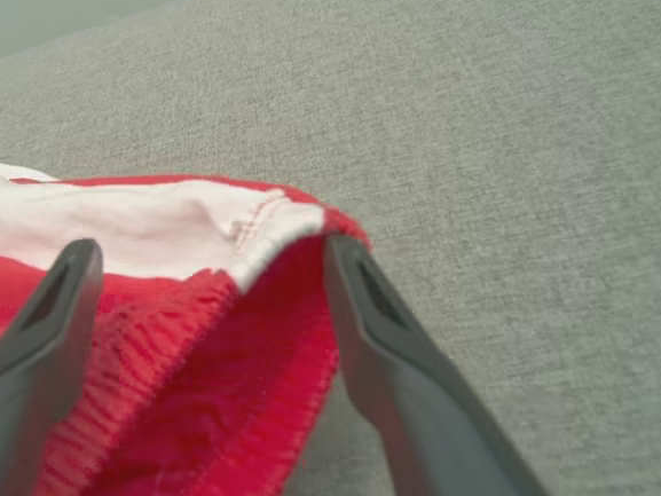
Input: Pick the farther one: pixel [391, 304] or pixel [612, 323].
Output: Pixel [612, 323].
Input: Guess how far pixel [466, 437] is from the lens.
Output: 74mm.
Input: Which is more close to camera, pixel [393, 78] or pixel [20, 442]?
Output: Pixel [20, 442].
